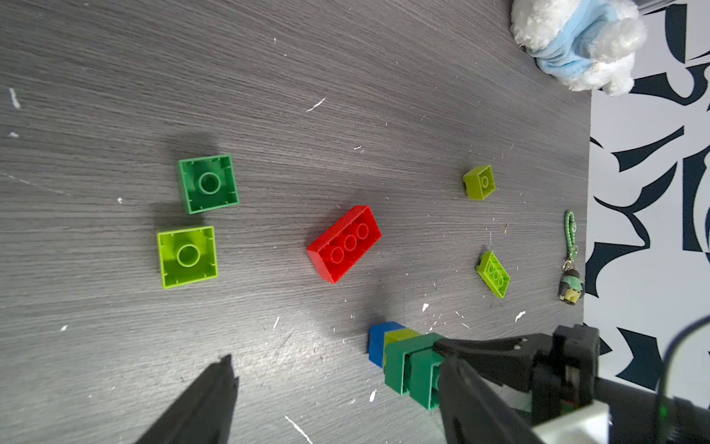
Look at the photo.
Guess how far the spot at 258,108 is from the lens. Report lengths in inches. 8.9 inches
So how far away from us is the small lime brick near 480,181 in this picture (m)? 0.383 meters
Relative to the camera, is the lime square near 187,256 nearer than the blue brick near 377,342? yes
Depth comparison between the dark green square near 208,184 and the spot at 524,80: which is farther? the spot at 524,80
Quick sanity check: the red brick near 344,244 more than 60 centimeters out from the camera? no
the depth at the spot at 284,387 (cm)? 25.2 centimeters
